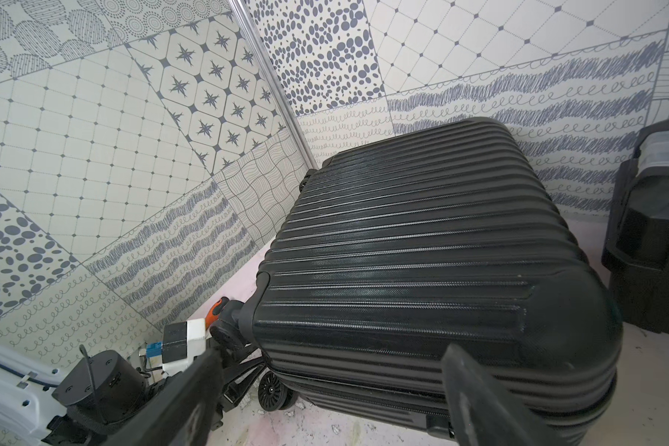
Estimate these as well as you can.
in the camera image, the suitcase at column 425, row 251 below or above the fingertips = Above.
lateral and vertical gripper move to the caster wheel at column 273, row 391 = 8.0 cm to the left; 28.0 cm down.
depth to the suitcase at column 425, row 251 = 24.6 cm.
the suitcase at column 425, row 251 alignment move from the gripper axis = 9.3 cm to the right; 4.9 cm down.
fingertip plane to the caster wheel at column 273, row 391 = 15.6 cm.
